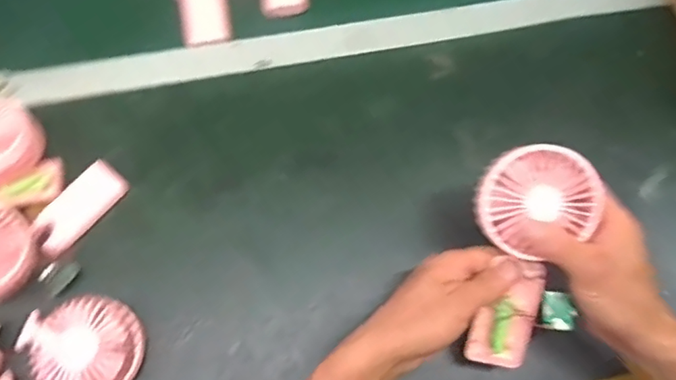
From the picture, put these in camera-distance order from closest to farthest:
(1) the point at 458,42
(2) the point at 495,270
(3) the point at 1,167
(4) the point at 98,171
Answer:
(2) the point at 495,270 < (3) the point at 1,167 < (4) the point at 98,171 < (1) the point at 458,42

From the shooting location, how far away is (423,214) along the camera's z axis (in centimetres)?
54.7

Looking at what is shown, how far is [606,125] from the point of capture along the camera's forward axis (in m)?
0.573

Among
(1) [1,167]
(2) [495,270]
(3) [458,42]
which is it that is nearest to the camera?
(2) [495,270]

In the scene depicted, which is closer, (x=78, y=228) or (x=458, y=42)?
(x=78, y=228)

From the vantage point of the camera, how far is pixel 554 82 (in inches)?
22.83

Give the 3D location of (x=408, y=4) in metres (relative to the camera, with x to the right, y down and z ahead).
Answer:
(0.121, -0.322, 0.952)

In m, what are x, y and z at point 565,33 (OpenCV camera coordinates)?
(0.245, -0.168, 0.597)

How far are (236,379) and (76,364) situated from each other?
13.4 cm

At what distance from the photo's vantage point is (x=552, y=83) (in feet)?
1.902

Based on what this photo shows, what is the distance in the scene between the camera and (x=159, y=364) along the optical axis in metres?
0.470

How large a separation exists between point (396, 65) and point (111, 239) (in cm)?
34.0

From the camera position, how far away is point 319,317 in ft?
1.649

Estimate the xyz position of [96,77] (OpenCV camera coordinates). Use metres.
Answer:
(-0.257, -0.119, 0.565)

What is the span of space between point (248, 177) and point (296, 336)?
6.51 inches

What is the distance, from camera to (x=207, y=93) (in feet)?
1.795

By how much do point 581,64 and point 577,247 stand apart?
26.7cm

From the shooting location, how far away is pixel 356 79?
0.558 meters

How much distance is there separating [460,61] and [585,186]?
220 mm

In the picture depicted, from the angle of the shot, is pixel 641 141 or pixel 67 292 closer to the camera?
pixel 67 292

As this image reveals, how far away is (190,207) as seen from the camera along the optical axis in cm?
52.8

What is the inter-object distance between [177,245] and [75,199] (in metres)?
0.108

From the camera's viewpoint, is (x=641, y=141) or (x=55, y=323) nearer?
(x=55, y=323)
